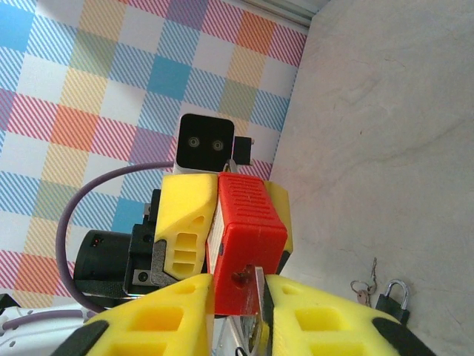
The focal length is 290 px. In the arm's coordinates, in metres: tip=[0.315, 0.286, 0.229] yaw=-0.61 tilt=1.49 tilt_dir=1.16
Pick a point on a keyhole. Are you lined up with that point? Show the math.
Keyhole: at (238, 277)
Going straight down, the gripper lands at: (250, 291)
Offset right in the picture: about -0.002 m
Offset up in the picture: about 0.006 m
Picture right, in the arm's axes = (cos(yaw), sin(yaw)) = (cos(-0.61), sin(-0.61)) = (0.820, -0.573)
Picture up, in the arm's axes = (-sin(yaw), cos(yaw)) = (0.573, 0.820)
Move = offset right * picture right + offset up * picture up = -0.002 * (0.820, -0.573) + 0.006 * (0.573, 0.820) = (0.002, 0.006) m
New position = tip + move = (0.315, 0.286) + (0.002, 0.006) = (0.317, 0.292) m
Length of the move = sqrt(0.002^2 + 0.006^2) = 0.006 m
Lined up (within 0.02 m)? 0.006 < 0.02, so yes
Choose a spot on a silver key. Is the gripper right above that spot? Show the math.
Silver key: at (259, 291)
Going straight down, the gripper lands at: (250, 291)
Offset right in the picture: about 0.007 m
Offset up in the picture: about -0.003 m
Picture right, in the arm's axes = (cos(yaw), sin(yaw)) = (cos(-0.61), sin(-0.61)) = (0.820, -0.573)
Picture up, in the arm's axes = (-sin(yaw), cos(yaw)) = (0.573, 0.820)
Move = offset right * picture right + offset up * picture up = 0.007 * (0.820, -0.573) + (-0.003) * (0.573, 0.820) = (0.004, -0.006) m
New position = tip + move = (0.315, 0.286) + (0.004, -0.006) = (0.319, 0.280) m
Length of the move = sqrt(0.004^2 + (-0.006)^2) = 0.007 m
Lined up (within 0.02 m)? 0.007 < 0.02, so yes
